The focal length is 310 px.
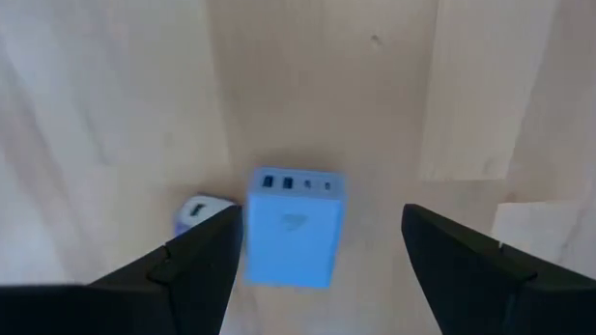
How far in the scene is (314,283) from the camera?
0.505ft

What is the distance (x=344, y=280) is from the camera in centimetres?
19.5

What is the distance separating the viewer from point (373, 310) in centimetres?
20.8

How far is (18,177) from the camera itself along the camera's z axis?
16.5 centimetres

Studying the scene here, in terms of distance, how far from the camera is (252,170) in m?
0.16

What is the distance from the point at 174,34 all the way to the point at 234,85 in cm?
3.2

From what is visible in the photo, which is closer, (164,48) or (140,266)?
(140,266)

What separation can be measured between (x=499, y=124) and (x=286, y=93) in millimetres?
101

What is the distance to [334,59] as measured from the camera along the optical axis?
134mm

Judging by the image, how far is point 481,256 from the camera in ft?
0.23

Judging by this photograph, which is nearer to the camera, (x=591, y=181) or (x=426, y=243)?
(x=426, y=243)

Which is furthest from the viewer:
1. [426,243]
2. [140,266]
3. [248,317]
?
[248,317]

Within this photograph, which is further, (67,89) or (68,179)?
(68,179)

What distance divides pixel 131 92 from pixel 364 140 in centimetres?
11.1

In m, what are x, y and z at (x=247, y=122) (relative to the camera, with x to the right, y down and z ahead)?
(-0.024, -0.021, 0.148)

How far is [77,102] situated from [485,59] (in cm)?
18.4

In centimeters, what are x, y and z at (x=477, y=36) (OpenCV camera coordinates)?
(7.4, -5.4, 12.9)

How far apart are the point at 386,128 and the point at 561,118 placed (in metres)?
0.08

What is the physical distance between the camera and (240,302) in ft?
0.68

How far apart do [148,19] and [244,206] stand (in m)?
0.10

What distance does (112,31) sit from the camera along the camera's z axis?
131 mm

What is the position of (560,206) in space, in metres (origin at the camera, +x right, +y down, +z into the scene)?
(0.141, 0.021, 0.167)

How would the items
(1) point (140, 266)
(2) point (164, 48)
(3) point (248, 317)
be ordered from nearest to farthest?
(1) point (140, 266)
(2) point (164, 48)
(3) point (248, 317)
